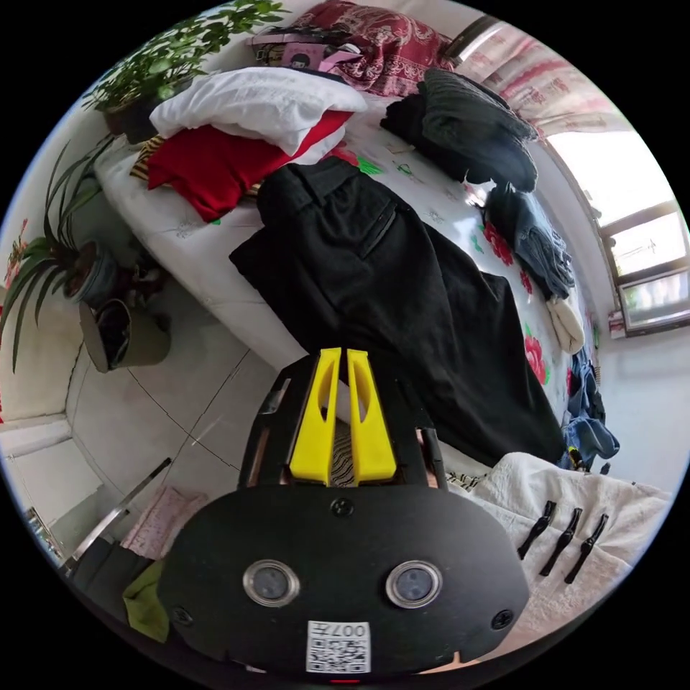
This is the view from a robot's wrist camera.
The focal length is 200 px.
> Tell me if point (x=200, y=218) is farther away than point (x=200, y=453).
no
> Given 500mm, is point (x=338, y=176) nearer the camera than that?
yes
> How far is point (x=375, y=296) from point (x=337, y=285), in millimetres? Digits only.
51
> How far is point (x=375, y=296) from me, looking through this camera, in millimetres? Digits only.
249
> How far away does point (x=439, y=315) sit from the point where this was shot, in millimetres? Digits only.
284
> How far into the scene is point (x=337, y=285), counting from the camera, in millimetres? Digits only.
232
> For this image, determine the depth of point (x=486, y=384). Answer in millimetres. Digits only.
332
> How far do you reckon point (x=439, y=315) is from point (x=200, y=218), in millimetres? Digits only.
404
